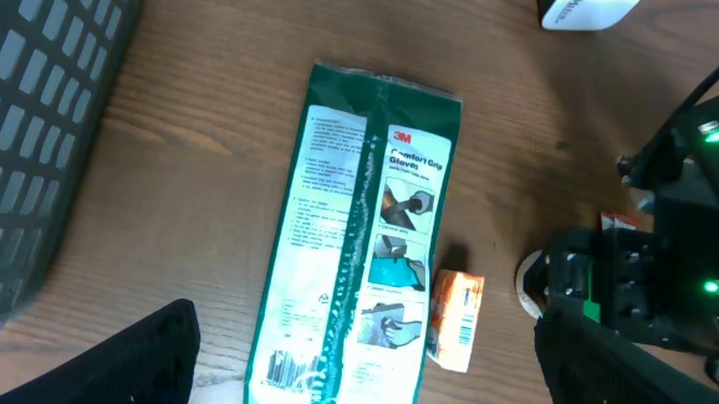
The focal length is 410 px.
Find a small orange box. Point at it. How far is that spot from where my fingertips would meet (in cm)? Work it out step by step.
Where the fingertips would meet: pixel (360, 323), depth: about 9.5 cm
Small orange box: pixel (457, 286), depth: about 32.2 cm
Ahead = object depth - fingertip depth = 32.2 - 9.5 = 22.7 cm
Right of the fingertips: about 7.4 cm
Down from the fingertips: about 5.1 cm
Total distance = sqrt(ahead^2 + right^2 + down^2) = sqrt(22.7^2 + 7.4^2 + 5.1^2) = 24.4 cm
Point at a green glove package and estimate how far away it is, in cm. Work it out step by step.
Pixel: (338, 347)
Edges: (277, 232), (431, 260)
Apparent size = sqrt((431 - 277)^2 + (260 - 232)^2) = 157 px
Physical size: about 13.0 cm
Depth = focal length * physical size / apparent size = 410 * 13.0 / 157 = 33.9 cm
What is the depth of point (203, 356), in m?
0.337
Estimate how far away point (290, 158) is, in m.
0.373
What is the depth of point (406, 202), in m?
0.334
